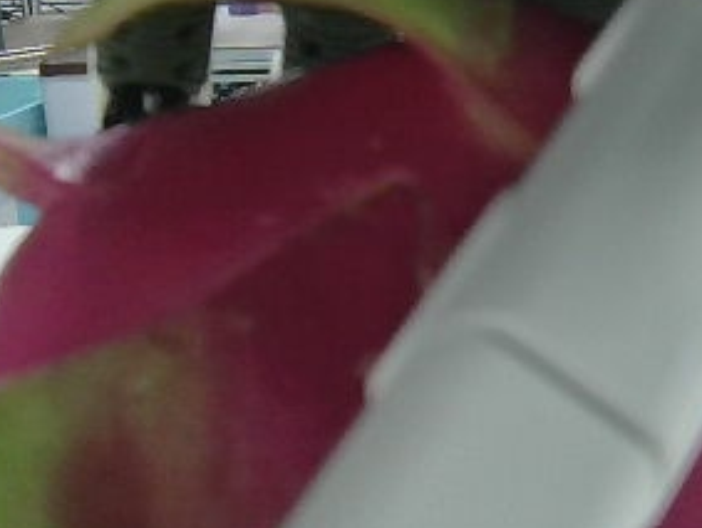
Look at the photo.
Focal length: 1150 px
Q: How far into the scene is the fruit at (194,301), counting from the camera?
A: The depth is 10 centimetres.
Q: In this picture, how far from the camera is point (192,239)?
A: Approximately 10 centimetres.
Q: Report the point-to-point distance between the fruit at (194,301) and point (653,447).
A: Best guess: 4 centimetres.
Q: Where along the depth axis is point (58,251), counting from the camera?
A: It's roughly 11 centimetres from the lens.
